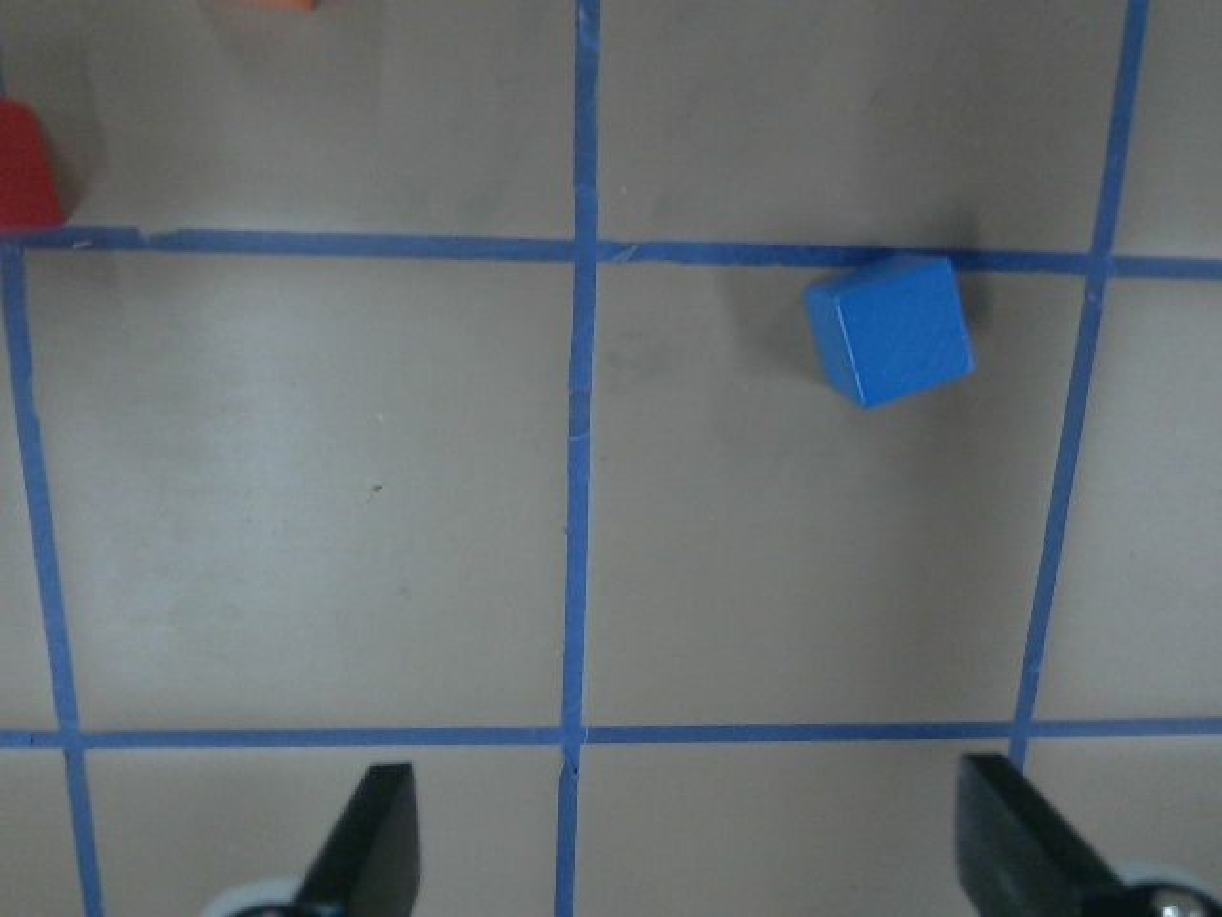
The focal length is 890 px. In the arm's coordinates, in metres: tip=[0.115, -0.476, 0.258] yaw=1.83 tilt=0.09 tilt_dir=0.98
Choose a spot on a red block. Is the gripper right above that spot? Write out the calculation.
Red block: at (27, 186)
Where the gripper would land: (605, 480)
Offset right in the image ~ -0.229 m
Offset up in the image ~ 0.135 m
Image right, in the arm's axes = (cos(yaw), sin(yaw)) = (cos(1.83), sin(1.83)) = (-0.256, 0.967)
Image up, in the arm's axes = (-sin(yaw), cos(yaw)) = (-0.967, -0.256)
Move = offset right * image right + offset up * image up = -0.229 * (-0.256, 0.967) + 0.135 * (-0.967, -0.256) = (-0.072, -0.256) m
New position = tip + move = (0.115, -0.476) + (-0.072, -0.256) = (0.043, -0.732) m
Distance to move = sqrt((-0.072)**2 + (-0.256)**2) = 0.266 m
Lined up (within 0.02 m)? 0.266 >= 0.02, so no
